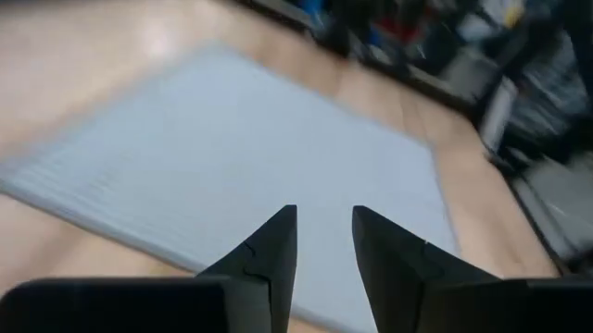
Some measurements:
Input: Is the towel at (324, 215) on the gripper's line, within 1.9 inches?
A) Yes
B) No
Output: B
Input: What forward advance puts the fingertips level with the towel at (324, 215)?
A) 6.2 inches
B) 2.9 inches
Output: A
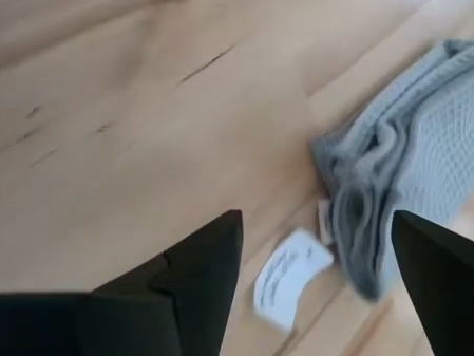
Input: Is the towel at (412, 166) on the gripper's line, within 2 inches?
A) Yes
B) No
Output: B
Input: What forward advance puts the fingertips level with the towel at (412, 166)?
A) 2.0 inches
B) 3.6 inches
C) 0.6 inches
D) 1.1 inches
Output: B
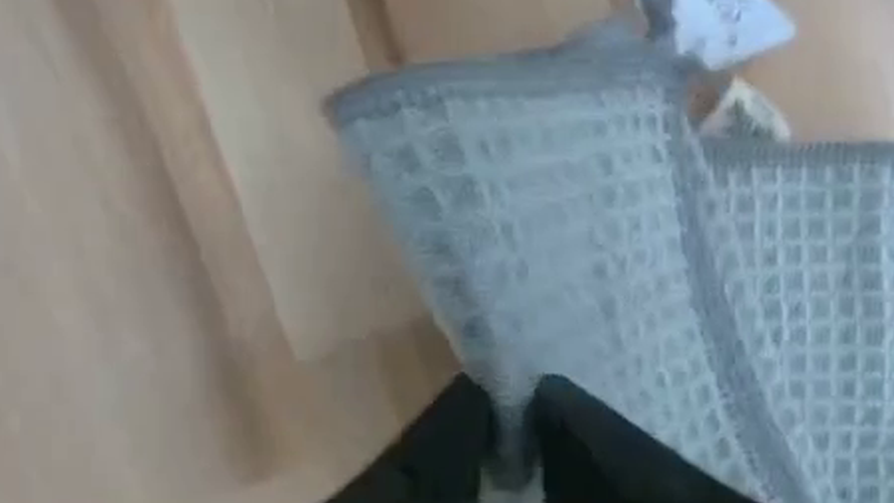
Input: Is the light grey-blue ribbed microfiber towel at (626, 267) on the gripper's line, within 0.5 inches?
A) No
B) Yes
Output: A
Input: What forward advance puts the fingertips level with the light grey-blue ribbed microfiber towel at (626, 267)?
A) 1.3 inches
B) 2.6 inches
C) 0.3 inches
D) 0.6 inches
Output: A
